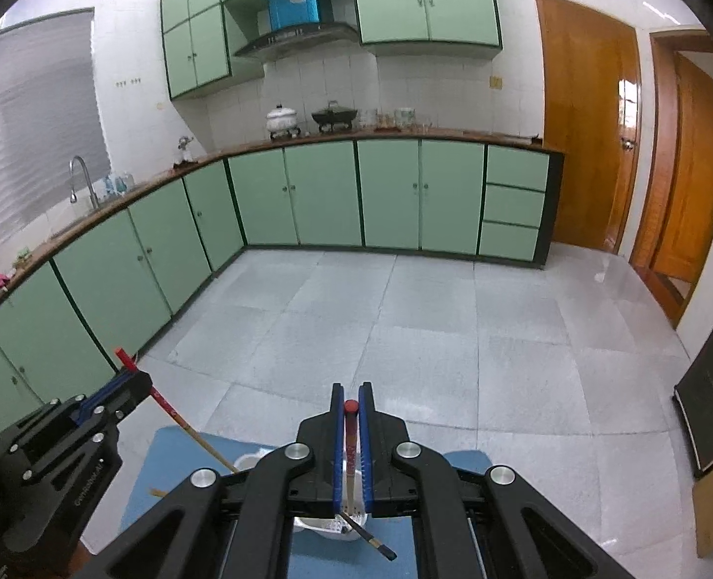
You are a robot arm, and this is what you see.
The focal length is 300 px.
* **camera range to the white plastic utensil holder at [323, 524]:** 0.23 m
* **greater camera distance (the spot at [499, 410], the spot at [304, 67]):** The spot at [304, 67]
* **spatial distance the spot at [496, 211] to the white plastic utensil holder at [323, 524]:** 1.75 m
* **dist the spot at [246, 299] to the spot at [499, 410]:** 1.43 m
* **the spot at [246, 299] camera depth:** 1.68 m
* **farther from lens, the spot at [557, 226] or the spot at [496, 211]:** The spot at [557, 226]
* **the spot at [209, 338] depth value:** 1.42 m
